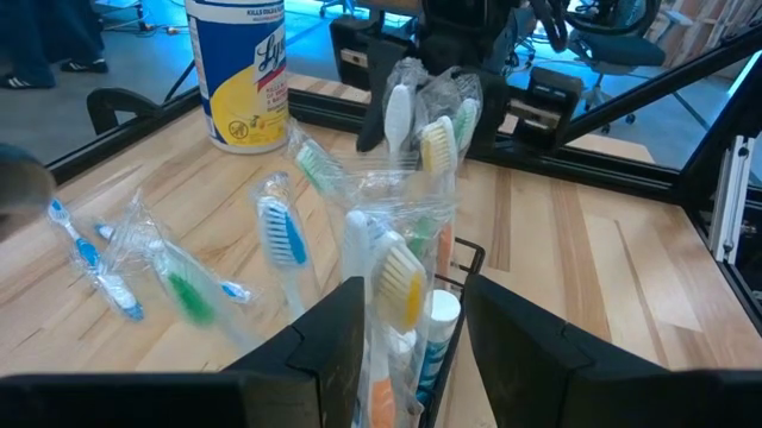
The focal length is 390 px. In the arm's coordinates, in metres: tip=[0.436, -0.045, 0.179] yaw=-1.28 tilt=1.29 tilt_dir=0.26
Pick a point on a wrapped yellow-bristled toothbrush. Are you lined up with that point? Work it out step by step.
Wrapped yellow-bristled toothbrush: pixel (403, 285)
Where the gripper would land if lowered vertically: (419, 284)
Error right in the image ~ -0.004 m
Error up in the image ~ -0.001 m
Image right, in the arm's axes = (cos(yaw), sin(yaw)) = (cos(-1.28), sin(-1.28)) = (0.287, -0.958)
Image up, in the arm's axes = (-sin(yaw), cos(yaw)) = (0.958, 0.287)
Move = error right * image right + error up * image up = -0.004 * (0.287, -0.958) + (-0.001) * (0.958, 0.287) = (-0.002, 0.004) m
Goal = tip + move = (0.436, -0.045) + (-0.002, 0.004) = (0.434, -0.041) m
Distance to move = sqrt((-0.002)**2 + 0.004**2) = 0.004 m
Lined up (within 0.02 m)? 0.004 < 0.02, so yes
